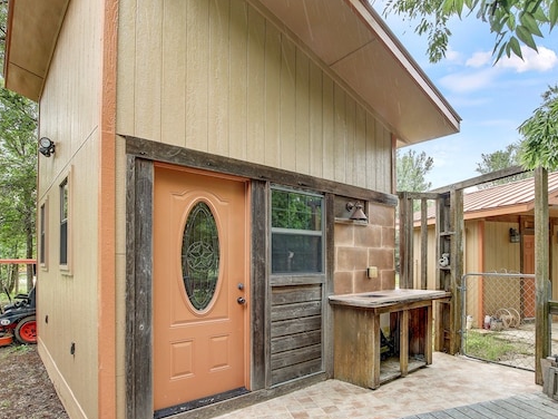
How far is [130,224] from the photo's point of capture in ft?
8.81

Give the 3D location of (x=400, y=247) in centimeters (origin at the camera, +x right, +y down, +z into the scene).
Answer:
(175, 55, 521)

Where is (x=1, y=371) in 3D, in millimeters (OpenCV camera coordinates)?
(-3571, 2091, 5076)

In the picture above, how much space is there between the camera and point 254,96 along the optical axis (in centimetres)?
348

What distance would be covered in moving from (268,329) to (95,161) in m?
2.06

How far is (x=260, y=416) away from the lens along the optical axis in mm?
3141

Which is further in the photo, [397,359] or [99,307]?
[397,359]

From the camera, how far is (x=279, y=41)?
12.2 ft

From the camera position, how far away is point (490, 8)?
164cm

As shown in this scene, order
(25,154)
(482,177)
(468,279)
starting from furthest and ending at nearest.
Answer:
(25,154), (468,279), (482,177)

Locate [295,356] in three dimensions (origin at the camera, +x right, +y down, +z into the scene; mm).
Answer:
(175, 1462, 3722)

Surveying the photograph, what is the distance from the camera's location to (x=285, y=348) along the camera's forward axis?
3644 mm

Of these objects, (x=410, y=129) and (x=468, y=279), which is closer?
(x=410, y=129)

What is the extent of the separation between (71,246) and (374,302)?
2.91 meters

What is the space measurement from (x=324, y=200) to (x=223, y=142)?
4.60 feet

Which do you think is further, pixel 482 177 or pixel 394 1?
pixel 394 1

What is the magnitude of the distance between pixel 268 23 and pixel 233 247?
2235mm

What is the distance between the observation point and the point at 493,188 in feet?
30.6

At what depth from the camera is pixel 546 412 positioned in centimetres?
302

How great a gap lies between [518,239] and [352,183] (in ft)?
17.9

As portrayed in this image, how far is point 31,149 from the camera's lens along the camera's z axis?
9.71 metres

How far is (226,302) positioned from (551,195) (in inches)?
235

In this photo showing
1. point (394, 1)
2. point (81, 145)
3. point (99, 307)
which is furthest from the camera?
point (394, 1)
